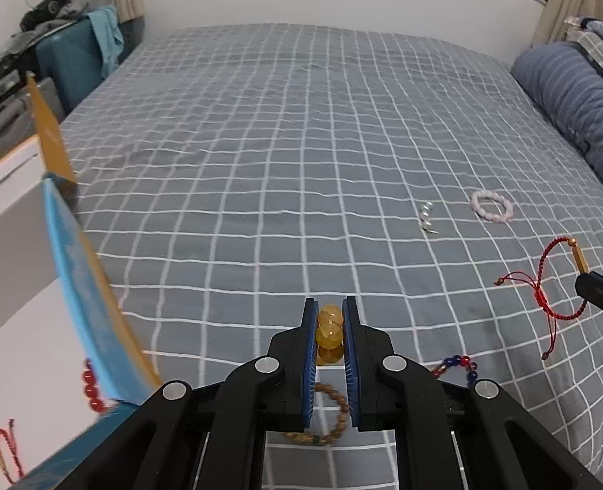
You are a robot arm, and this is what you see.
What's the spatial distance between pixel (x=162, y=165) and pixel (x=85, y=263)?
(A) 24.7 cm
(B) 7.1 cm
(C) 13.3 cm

A

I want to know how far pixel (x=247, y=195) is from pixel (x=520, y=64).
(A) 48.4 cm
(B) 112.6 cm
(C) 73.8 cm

B

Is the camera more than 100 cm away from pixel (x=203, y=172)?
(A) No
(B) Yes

A

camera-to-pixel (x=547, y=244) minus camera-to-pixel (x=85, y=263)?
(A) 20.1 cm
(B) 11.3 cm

B

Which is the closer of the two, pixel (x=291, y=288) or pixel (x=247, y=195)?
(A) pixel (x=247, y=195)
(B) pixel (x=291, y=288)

B

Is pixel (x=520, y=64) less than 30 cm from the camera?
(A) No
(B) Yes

A

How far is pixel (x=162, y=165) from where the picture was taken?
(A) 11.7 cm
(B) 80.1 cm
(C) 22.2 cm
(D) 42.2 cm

D

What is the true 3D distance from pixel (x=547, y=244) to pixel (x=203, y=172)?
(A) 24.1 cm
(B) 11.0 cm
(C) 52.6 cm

C

